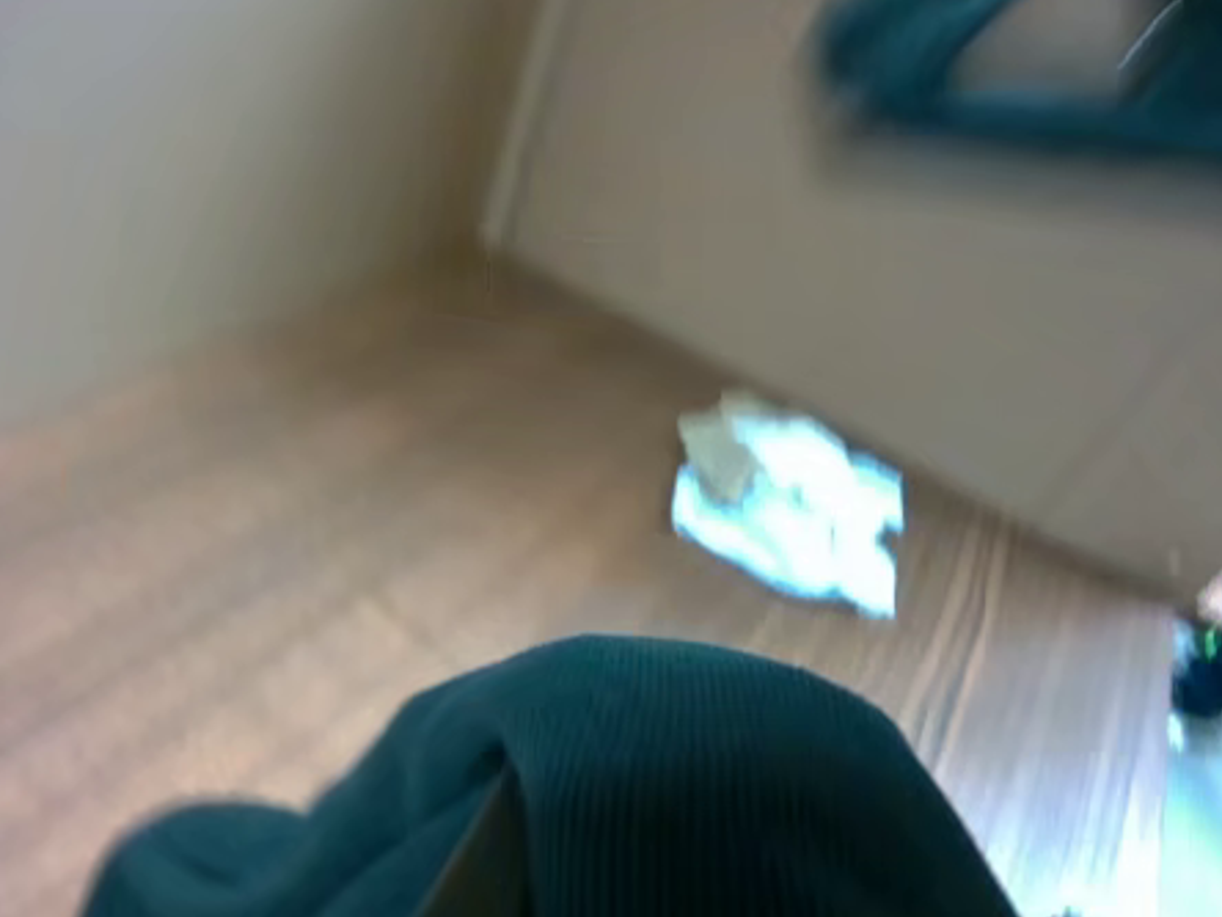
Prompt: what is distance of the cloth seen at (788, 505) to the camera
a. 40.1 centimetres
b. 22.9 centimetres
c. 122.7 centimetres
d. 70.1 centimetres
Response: d. 70.1 centimetres

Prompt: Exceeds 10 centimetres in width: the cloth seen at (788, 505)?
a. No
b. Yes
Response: b. Yes

